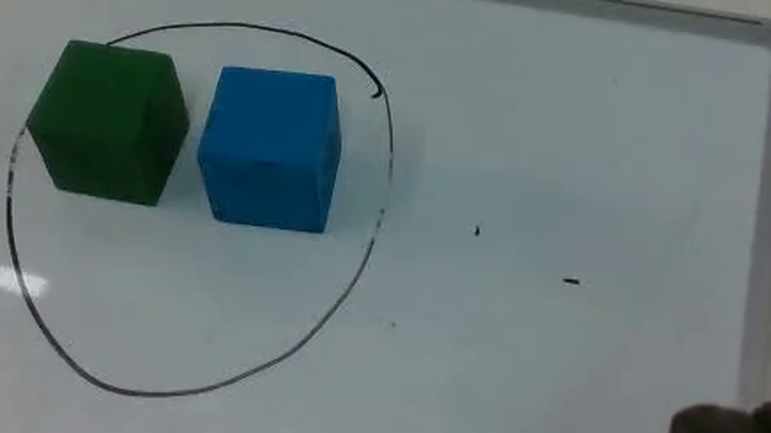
Moving the blue cube located at 271,136 over to the green cube located at 110,122 requires a horizontal shift in the frame to the left.
If the robot picked up the whiteboard located at 573,281, it would carry it to the blue cube located at 271,136 by moving it to the left in the frame.
